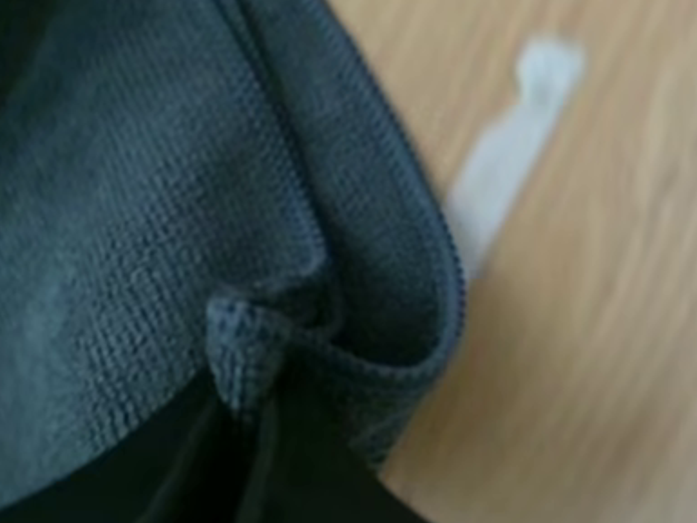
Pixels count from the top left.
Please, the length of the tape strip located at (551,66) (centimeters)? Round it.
Roughly 5 centimetres at its longest.
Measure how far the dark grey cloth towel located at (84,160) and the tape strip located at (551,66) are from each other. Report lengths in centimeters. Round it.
~10 centimetres
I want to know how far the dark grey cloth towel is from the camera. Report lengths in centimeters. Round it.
Roughly 15 centimetres from the viewpoint.
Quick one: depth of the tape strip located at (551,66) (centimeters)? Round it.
Roughly 14 centimetres.
